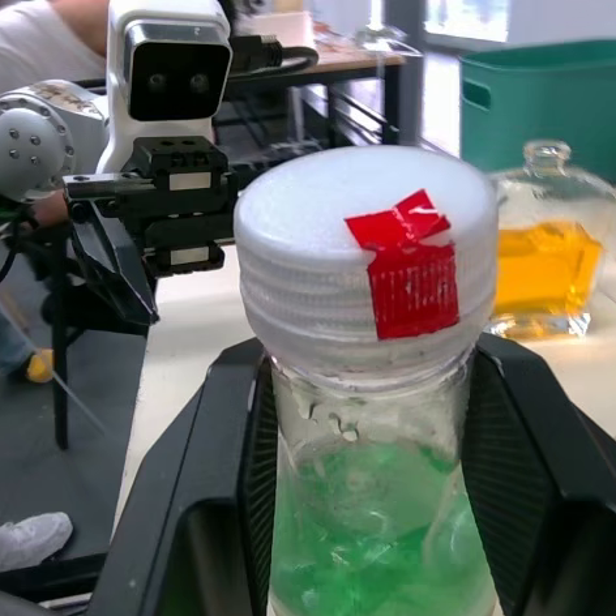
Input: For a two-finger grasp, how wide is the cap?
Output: 3.4 centimetres
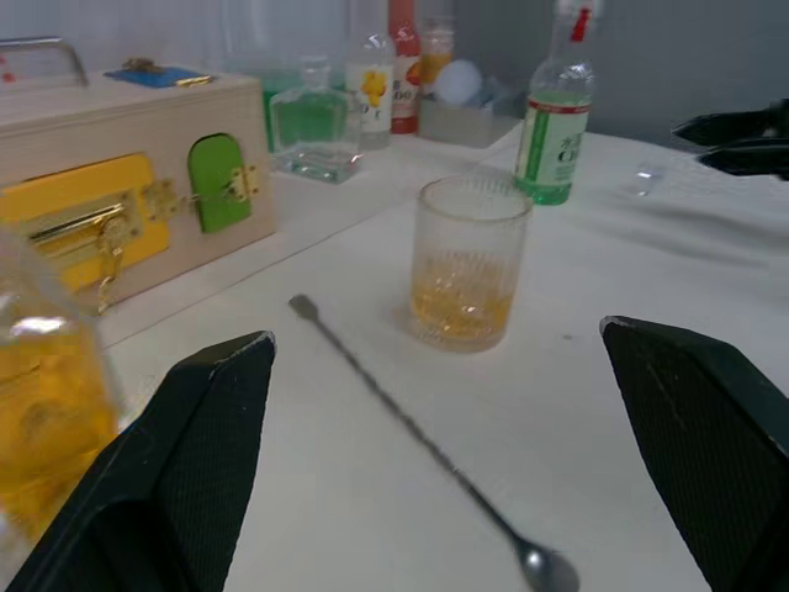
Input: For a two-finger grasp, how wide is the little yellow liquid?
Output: 6.5 centimetres
